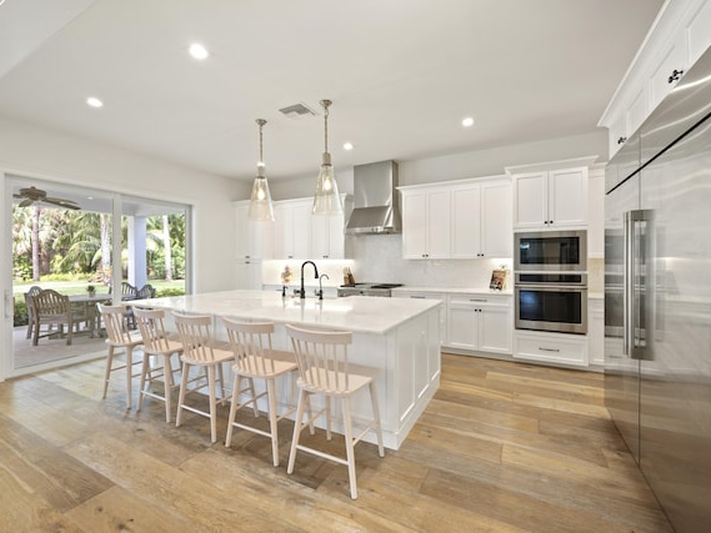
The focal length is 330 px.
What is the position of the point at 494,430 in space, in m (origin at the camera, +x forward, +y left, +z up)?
(2.59, -1.08, -1.27)

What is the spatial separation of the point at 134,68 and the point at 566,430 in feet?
14.7

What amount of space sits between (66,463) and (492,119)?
4.81 meters

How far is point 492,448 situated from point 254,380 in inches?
79.2

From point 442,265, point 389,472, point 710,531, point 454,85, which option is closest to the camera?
point 710,531

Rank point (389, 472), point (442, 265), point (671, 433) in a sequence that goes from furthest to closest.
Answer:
point (442, 265) → point (389, 472) → point (671, 433)

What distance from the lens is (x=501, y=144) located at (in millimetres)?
4591

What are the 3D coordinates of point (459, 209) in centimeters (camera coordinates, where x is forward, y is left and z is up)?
(466, -146, 81)

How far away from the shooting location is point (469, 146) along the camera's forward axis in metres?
4.68

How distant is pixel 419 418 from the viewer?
276cm

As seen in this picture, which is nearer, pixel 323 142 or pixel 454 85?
pixel 454 85

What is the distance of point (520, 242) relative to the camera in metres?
4.13

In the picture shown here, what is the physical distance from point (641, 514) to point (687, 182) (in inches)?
66.6

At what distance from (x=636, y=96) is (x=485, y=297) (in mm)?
2556

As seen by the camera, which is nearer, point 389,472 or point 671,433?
point 671,433

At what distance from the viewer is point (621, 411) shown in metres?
2.30

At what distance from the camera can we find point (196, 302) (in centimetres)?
334

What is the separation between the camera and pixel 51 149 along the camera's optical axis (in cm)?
398

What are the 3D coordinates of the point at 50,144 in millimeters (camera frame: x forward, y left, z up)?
(3971, 3636, 1463)

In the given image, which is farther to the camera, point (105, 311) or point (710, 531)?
point (105, 311)

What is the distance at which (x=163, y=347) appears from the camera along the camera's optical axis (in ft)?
9.47

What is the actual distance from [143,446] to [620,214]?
3.66 m

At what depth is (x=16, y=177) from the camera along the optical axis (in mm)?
3807
